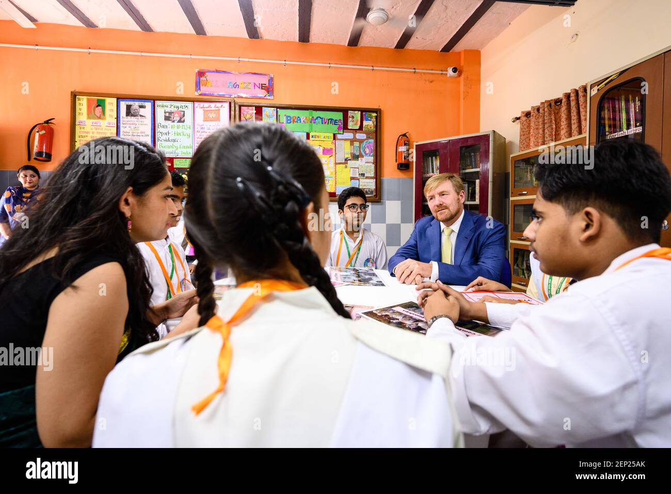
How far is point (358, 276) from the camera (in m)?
2.18
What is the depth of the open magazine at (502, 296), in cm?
158.0
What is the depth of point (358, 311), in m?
1.38
